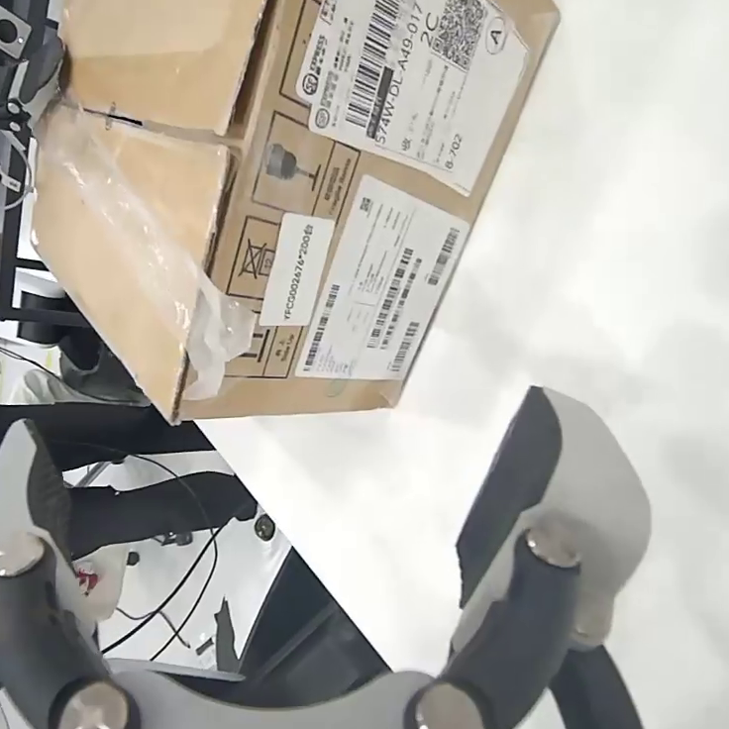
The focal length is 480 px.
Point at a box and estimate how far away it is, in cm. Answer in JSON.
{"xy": [306, 48], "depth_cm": 17.3}
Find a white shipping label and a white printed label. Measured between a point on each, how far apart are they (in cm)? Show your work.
White shipping label: pixel (302, 248), depth ≈ 21.7 cm
White printed label: pixel (412, 69), depth ≈ 20.4 cm
Offset across the image ≈ 9.1 cm
Depth offset = 21.7 - 20.4 = 1.3 cm
Total distance = √(offset across the image² + depth offset²) = √(9.1² + 1.3²) = 9.2 cm
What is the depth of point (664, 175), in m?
0.21
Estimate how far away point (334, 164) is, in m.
0.20
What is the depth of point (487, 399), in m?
0.28
